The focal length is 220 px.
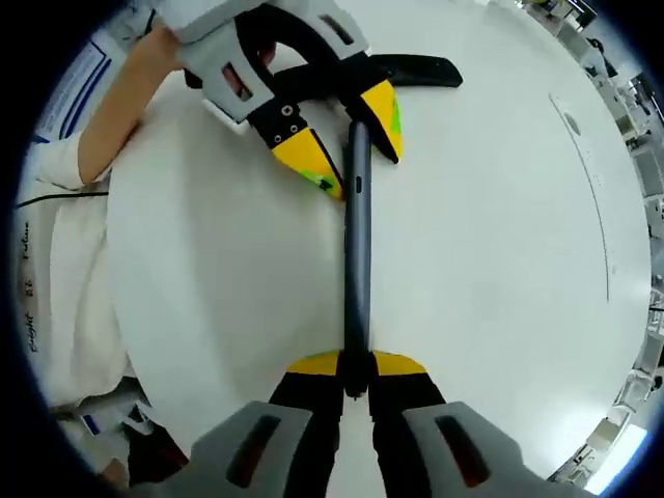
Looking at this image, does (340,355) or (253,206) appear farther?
(253,206)

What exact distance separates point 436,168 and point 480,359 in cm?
14.1

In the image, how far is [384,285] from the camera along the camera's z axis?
0.415 ft

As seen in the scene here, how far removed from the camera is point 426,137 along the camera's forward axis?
0.422ft

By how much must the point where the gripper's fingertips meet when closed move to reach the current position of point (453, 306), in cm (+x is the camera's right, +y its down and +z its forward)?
(5.6, -2.2, 0.0)

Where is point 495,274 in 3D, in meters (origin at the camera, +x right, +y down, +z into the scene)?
(0.102, 0.014, 0.129)

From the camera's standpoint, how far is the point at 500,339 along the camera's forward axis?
12.9 cm

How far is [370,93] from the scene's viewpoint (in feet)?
0.300

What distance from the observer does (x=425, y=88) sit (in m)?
0.129

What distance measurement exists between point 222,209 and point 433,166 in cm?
14.1

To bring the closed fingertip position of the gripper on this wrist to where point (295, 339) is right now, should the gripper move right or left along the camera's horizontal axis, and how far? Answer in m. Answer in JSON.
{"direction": "left", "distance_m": 0.045}

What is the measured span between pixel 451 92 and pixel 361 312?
18.3 centimetres

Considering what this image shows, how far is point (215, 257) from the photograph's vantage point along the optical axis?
0.405 feet

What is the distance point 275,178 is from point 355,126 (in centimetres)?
5.9

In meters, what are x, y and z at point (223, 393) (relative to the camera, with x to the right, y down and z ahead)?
(-0.097, 0.106, 0.121)

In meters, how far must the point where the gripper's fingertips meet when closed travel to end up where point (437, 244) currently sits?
0.075

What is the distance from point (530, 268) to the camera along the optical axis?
0.131 metres

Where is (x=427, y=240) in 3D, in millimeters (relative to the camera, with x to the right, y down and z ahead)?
(47, -9, 128)

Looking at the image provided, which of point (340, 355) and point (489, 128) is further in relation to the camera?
point (489, 128)

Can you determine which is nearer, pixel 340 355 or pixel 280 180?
pixel 340 355

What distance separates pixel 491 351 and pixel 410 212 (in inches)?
4.76

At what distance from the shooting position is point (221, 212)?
0.407 ft

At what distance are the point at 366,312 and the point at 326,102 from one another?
14.1 cm

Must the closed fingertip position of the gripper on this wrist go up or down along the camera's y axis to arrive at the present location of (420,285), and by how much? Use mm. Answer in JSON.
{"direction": "up", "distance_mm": 36}

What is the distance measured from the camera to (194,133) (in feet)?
0.404
